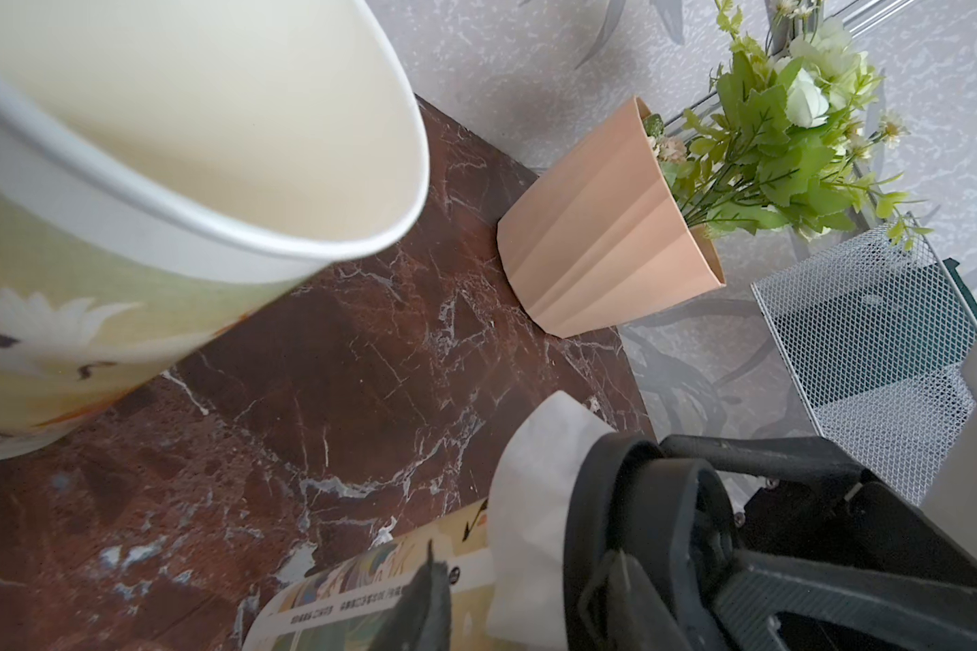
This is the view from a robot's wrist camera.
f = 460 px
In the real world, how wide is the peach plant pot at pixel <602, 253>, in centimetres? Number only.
17.6
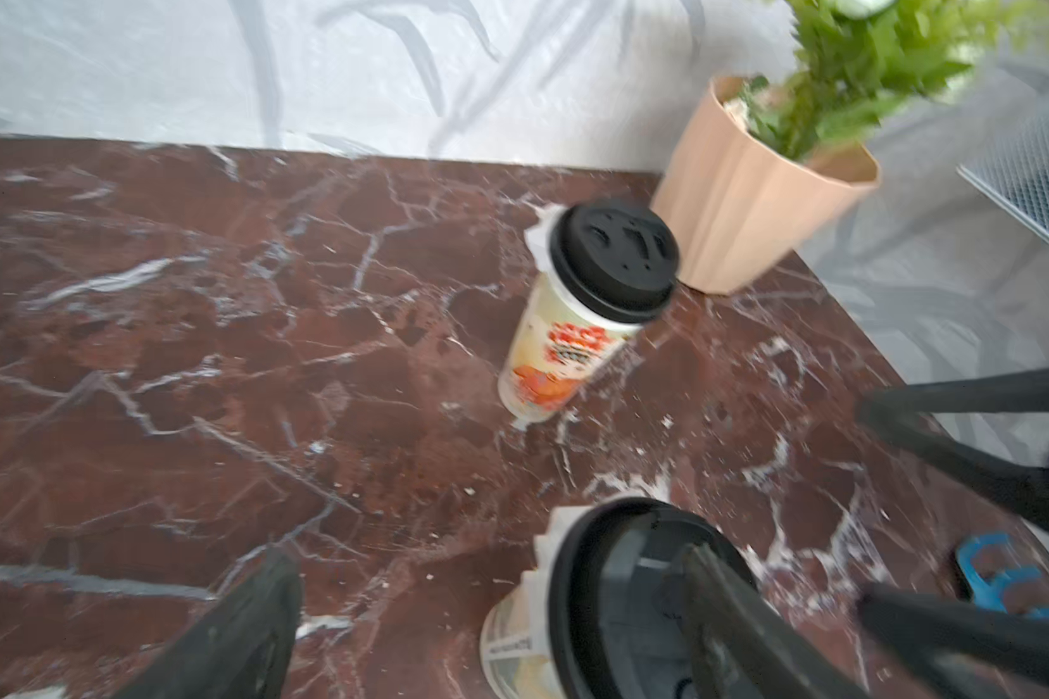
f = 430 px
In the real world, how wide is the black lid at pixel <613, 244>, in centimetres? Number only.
7.8
